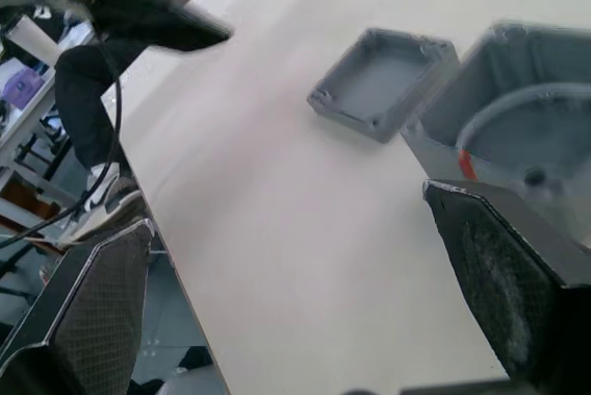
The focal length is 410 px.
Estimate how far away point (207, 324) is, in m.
0.247
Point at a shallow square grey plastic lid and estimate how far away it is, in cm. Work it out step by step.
Location: (390, 71)
Edges: (342, 122), (424, 37)
Size in pixels = √((424 − 342)² + (122 − 37)²) = 118 px
True size ≈ 7.7 cm
Depth = focal length × true size / size in pixels = 410 × 7.7 / 118 = 26.8 cm
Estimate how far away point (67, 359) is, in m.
0.061
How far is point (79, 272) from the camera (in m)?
0.071
